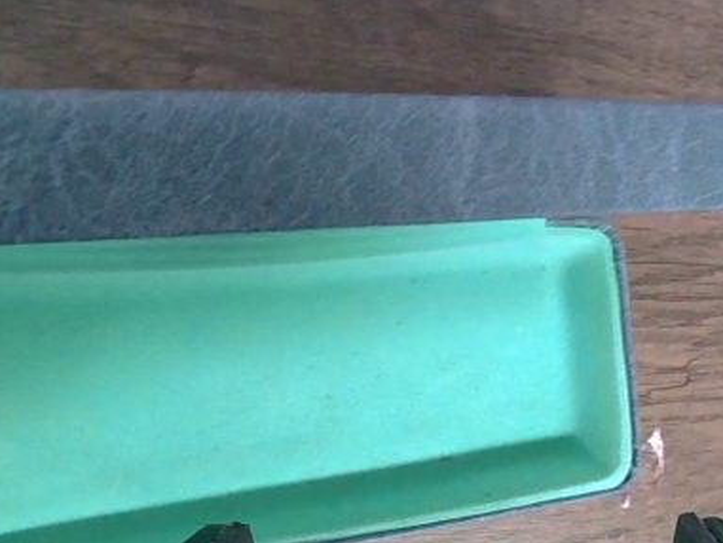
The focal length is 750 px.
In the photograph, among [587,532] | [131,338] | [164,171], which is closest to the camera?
[164,171]

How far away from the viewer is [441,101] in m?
0.096

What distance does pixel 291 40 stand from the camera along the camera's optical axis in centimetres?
17.8

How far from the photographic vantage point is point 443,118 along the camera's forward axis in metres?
0.096

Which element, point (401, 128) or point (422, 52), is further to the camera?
point (422, 52)

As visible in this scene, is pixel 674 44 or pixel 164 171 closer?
pixel 164 171

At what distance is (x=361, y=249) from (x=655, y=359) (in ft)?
0.292

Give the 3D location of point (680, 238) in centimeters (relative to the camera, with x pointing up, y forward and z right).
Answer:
(0.9, 20.0, 8.9)

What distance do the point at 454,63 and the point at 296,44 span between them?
3.9 cm

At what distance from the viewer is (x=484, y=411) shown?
182 mm

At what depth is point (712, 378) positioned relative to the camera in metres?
0.200

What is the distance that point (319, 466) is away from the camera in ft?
0.566

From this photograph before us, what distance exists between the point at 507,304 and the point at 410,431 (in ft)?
0.130

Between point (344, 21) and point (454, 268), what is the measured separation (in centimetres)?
6.5

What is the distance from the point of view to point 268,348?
172 mm

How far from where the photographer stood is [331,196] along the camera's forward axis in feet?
0.304

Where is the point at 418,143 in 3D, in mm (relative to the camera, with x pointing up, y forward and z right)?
(16, 95, 7)

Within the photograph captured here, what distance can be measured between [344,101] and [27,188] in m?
0.037

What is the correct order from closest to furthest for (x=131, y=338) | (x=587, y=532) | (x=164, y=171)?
(x=164, y=171) < (x=131, y=338) < (x=587, y=532)

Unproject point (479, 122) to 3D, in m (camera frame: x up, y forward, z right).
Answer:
(0.020, 0.097, 0.016)

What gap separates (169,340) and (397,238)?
54mm

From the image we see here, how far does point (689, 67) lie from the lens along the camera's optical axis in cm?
20.3

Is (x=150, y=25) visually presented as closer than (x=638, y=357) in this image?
Yes
